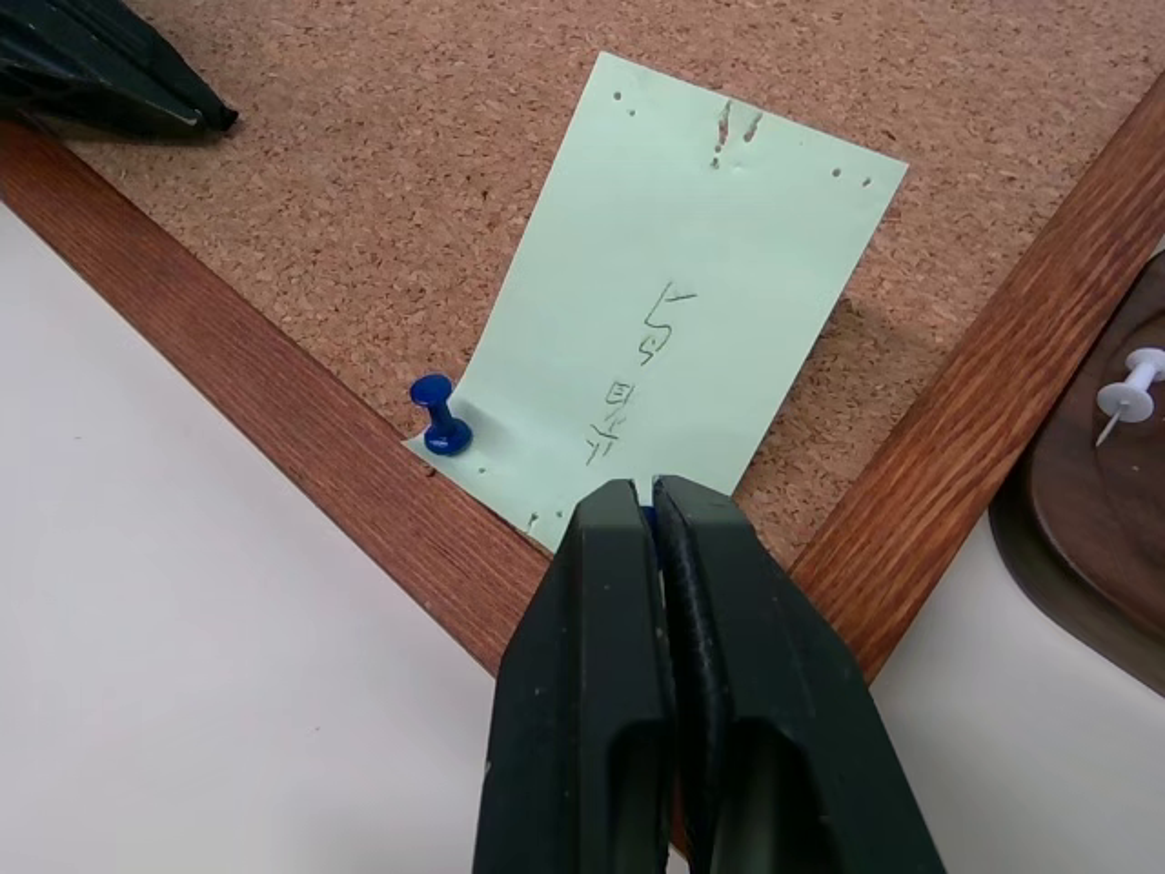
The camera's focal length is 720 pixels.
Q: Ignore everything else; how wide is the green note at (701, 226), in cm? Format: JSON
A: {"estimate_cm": 5.1}
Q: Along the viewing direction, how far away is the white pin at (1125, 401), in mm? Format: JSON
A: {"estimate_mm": 119}
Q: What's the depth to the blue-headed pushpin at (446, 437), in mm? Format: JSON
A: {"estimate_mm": 121}
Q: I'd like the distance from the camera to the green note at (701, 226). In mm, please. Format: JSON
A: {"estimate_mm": 113}
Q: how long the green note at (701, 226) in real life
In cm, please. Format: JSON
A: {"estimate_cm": 7.5}
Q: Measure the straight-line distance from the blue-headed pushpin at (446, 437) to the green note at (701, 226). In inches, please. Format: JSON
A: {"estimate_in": 2.1}
